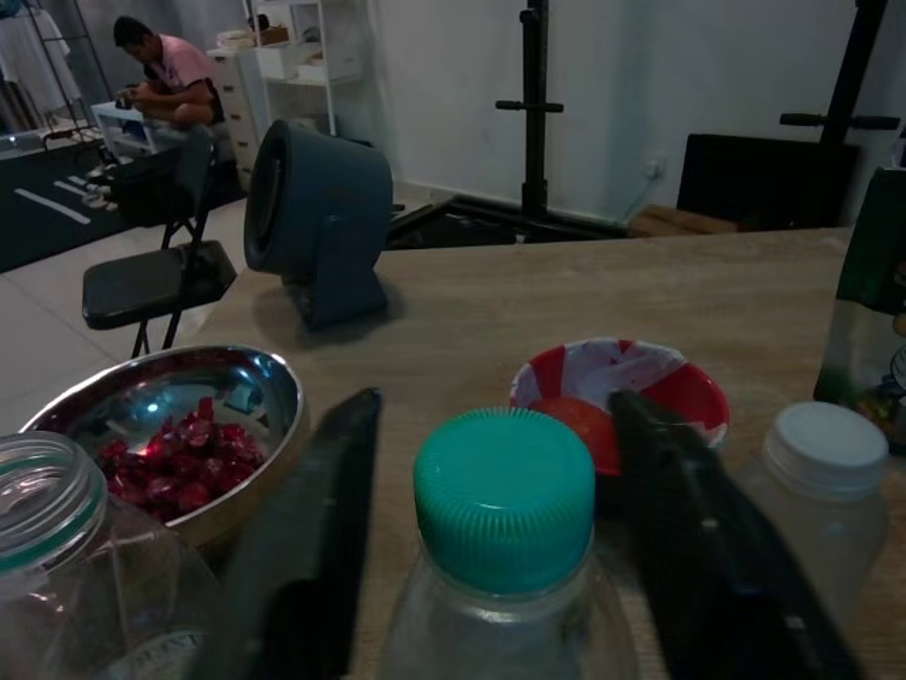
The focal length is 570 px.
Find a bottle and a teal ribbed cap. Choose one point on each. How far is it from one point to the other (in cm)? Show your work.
Bottle: pixel (507, 595), depth ≈ 8.9 cm
Teal ribbed cap: pixel (504, 475), depth ≈ 9.0 cm
Difference across the image ≈ 1.9 cm
Depth difference = 9.0 - 8.9 = 0.1 cm
Distance = √(difference across the image² + depth difference²) = √(1.9² + 0.1²) = 1.9 cm
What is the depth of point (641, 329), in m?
0.510
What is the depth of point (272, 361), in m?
0.379
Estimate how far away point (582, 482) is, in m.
0.088
